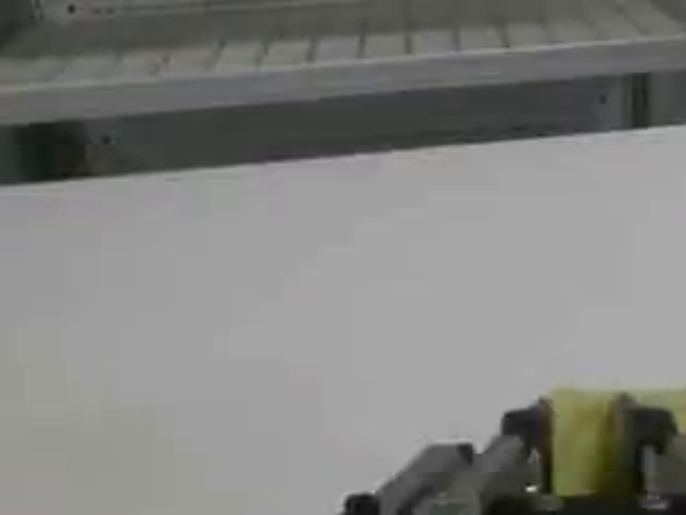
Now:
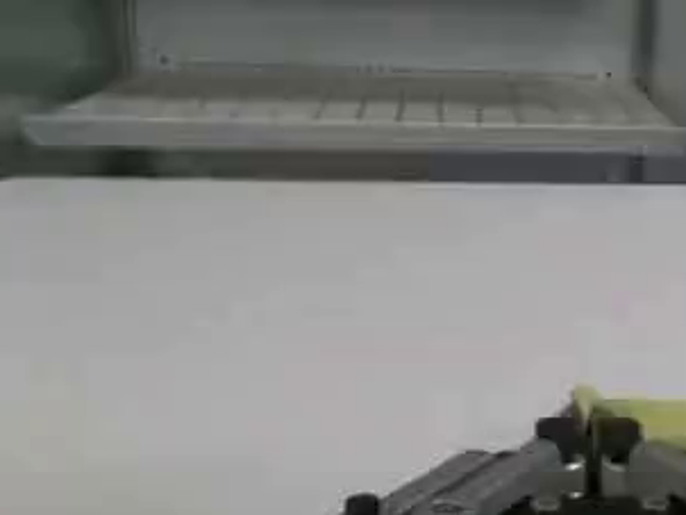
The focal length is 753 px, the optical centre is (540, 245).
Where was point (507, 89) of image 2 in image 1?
[485, 6]
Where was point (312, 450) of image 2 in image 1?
out of view
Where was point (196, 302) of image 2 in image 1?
[43, 424]
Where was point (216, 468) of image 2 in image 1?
out of view
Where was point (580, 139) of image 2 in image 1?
[582, 60]
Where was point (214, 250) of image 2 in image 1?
[87, 307]
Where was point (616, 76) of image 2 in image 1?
out of view
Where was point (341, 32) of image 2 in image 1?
out of view
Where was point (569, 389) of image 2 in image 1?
out of view
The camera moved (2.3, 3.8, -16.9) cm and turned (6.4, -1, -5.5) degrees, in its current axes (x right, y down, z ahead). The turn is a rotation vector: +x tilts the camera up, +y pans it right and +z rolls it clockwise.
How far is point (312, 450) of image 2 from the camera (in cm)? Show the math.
In image 1: out of view, so can't triangulate
Depth by eye ≈ 30.0 cm
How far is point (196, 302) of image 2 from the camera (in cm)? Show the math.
In image 1: (43, 424)
Lens distortion: small
With the camera's turn undone = (43, 424) rotated by (-6.4, 1, 5.5) degrees = (28, 463)
Shift in x = 28 - 196 = -168 px
Pixels from centre = 28 - 540 = -512 px
Depth = (focal length × move right - pixels from centre × move ahead) / shift = (753 × 2.3 - (-512) × (-16.9)) / (-168) = (1731.9 - 8652.8) / (-168) = -6920.9 / (-168) = 41.2 cm
